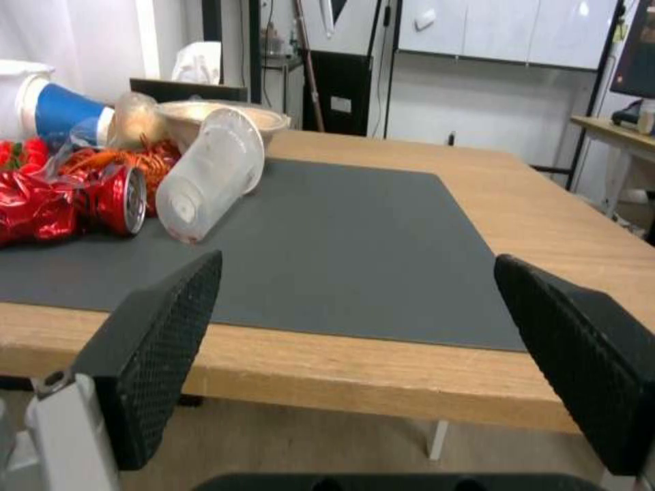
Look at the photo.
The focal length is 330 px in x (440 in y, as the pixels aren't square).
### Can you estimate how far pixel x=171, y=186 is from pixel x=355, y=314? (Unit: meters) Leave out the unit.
0.204

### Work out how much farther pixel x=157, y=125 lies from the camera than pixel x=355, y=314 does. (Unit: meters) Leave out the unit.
0.268

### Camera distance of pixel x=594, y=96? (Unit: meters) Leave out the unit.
2.475

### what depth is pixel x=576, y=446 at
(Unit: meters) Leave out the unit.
1.157

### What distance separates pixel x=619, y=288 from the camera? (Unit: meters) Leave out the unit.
0.364

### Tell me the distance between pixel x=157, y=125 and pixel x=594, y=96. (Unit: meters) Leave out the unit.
3.068

